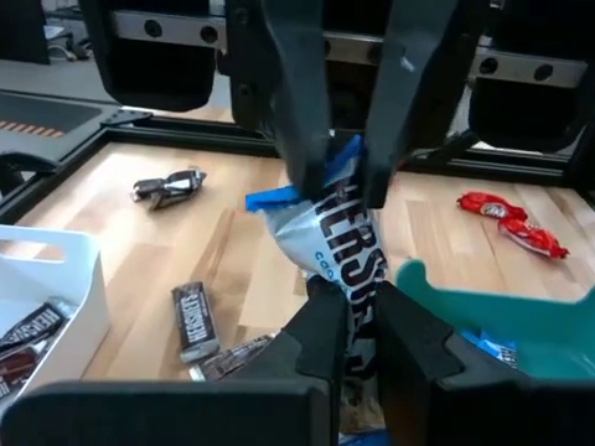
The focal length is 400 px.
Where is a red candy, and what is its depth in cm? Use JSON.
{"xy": [481, 203], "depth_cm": 52.9}
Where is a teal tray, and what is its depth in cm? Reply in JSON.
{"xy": [589, 338], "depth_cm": 33.7}
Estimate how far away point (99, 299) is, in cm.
31.0
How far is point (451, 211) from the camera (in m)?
0.533
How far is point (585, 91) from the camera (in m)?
0.141
